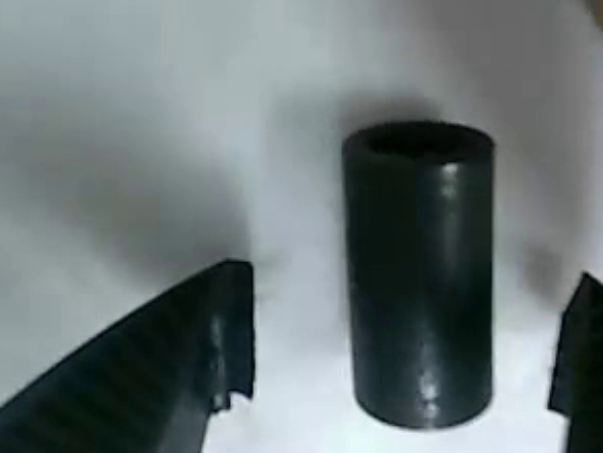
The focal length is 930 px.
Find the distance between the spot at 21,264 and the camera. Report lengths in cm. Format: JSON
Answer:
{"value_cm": 12.4}
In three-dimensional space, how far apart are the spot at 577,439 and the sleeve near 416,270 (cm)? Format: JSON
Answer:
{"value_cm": 2.7}
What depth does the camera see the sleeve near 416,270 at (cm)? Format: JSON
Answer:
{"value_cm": 11.2}
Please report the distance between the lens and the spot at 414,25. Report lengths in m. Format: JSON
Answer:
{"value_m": 0.115}
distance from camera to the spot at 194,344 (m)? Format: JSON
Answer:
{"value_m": 0.111}
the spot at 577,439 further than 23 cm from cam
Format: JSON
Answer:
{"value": false}
